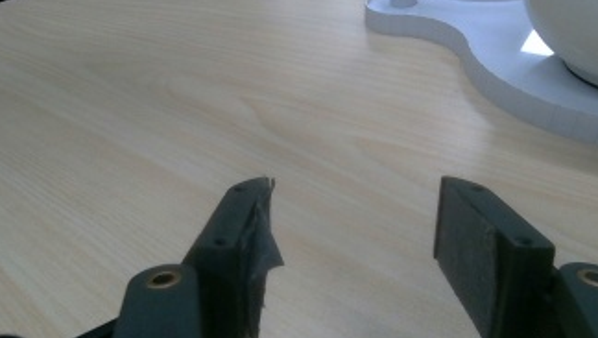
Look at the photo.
Question: Say whether the table located at [111, 98] sits closer to the lens than the point at [128, 185] does.
Answer: No

Question: what is distance of the point at [504, 150] to the camera
I need it in mm.
Answer: 190 mm

Question: does the point at [150, 124] sit further than 100 mm away from the lens
Answer: Yes

Question: I'd like the distance from the camera to the point at [562, 185]. I need it in mm.
Answer: 169 mm

Question: Kindly provide the distance between the table located at [111, 98] and the point at [504, 150]. I need it in mm.
Answer: 257 mm

Question: In the actual world, the point at [150, 124] is how far from the point at [318, 242], in mm?
Answer: 148 mm

